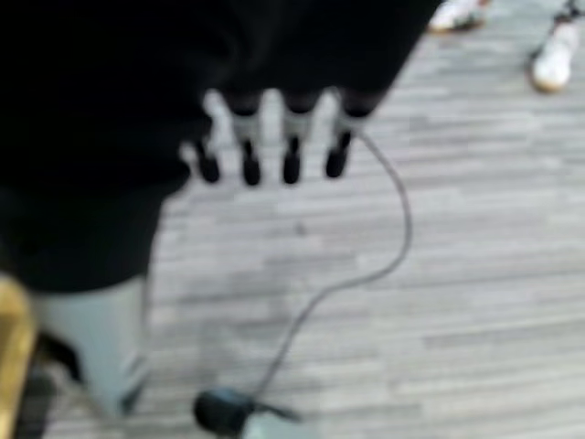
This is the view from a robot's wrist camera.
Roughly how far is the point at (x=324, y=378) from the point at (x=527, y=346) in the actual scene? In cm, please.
39.4 centimeters
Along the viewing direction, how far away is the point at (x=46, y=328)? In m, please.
0.201 meters
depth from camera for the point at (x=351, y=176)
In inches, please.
29.3 inches
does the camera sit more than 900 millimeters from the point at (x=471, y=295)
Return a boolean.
False
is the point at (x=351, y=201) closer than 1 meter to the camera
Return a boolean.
True
